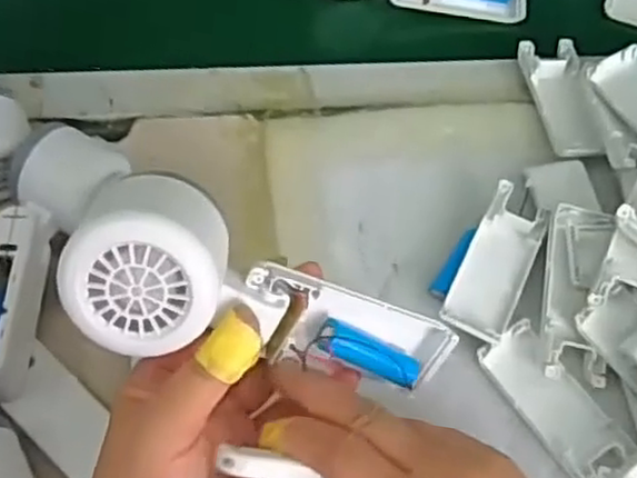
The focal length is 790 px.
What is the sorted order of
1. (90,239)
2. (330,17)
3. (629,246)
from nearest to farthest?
(90,239) < (629,246) < (330,17)

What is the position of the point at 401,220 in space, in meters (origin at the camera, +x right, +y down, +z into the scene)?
(0.054, -0.012, 0.510)

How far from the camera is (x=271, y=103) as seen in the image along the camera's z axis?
1.757 ft

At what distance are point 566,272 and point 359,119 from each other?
171 mm

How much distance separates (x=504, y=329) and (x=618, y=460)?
0.306ft

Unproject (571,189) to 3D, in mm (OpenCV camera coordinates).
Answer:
(162, -32, 507)

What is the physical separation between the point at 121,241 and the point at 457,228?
11.06 inches

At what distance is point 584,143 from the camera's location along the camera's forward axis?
50.8cm

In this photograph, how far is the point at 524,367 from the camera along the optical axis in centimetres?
45.7

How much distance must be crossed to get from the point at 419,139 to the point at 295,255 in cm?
11.9

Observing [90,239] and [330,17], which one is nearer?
[90,239]

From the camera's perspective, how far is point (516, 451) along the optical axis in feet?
1.433

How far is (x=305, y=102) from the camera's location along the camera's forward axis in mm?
538

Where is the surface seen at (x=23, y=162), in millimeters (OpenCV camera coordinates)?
(-172, -44, 456)

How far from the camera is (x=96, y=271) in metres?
0.278

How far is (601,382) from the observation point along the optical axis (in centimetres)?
45.6

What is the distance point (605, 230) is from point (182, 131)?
0.913ft

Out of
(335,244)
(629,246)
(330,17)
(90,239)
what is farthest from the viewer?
(330,17)

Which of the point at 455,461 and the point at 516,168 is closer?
the point at 455,461

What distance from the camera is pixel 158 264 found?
0.912ft

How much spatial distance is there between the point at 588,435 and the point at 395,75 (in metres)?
0.278

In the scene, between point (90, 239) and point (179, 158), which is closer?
point (90, 239)

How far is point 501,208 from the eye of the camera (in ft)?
1.604
